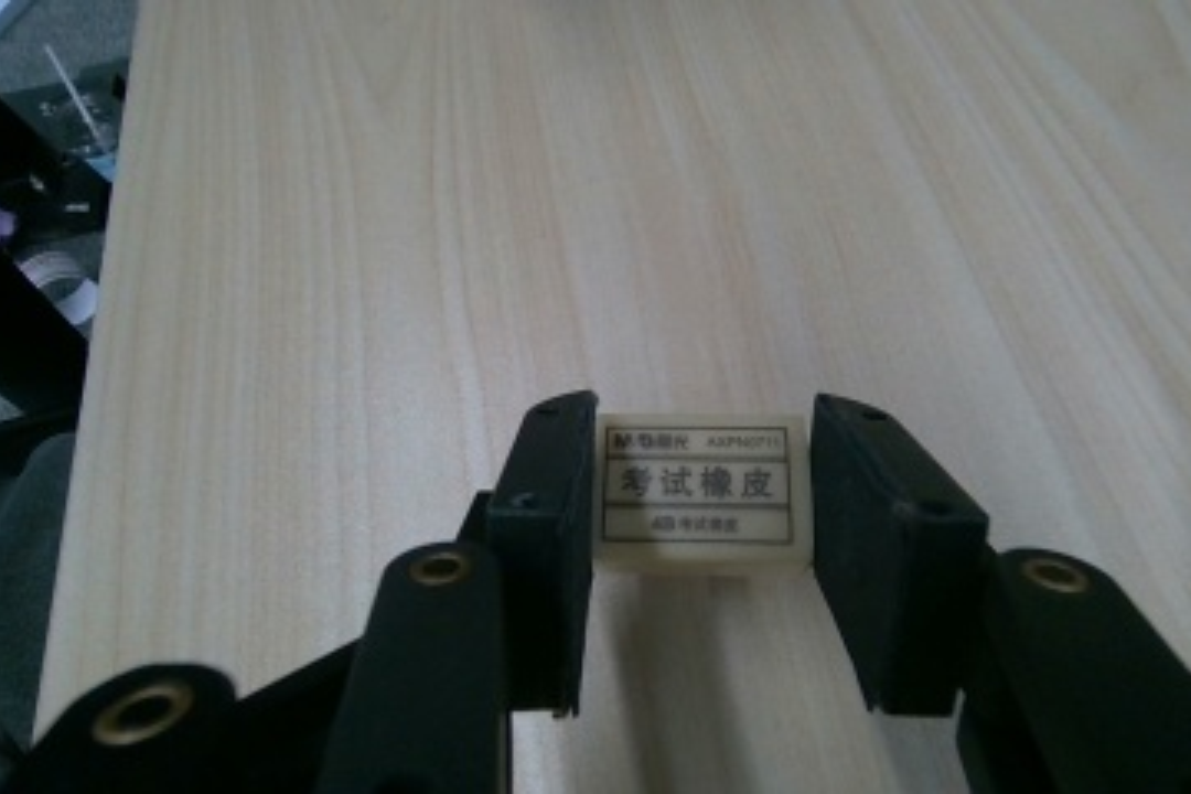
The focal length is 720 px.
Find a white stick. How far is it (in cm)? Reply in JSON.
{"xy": [77, 104], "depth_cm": 100.0}
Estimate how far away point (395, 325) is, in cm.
15.4
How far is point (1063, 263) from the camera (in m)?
0.150
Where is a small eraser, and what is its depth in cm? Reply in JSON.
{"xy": [703, 481], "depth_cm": 9.0}
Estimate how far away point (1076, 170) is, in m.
0.159
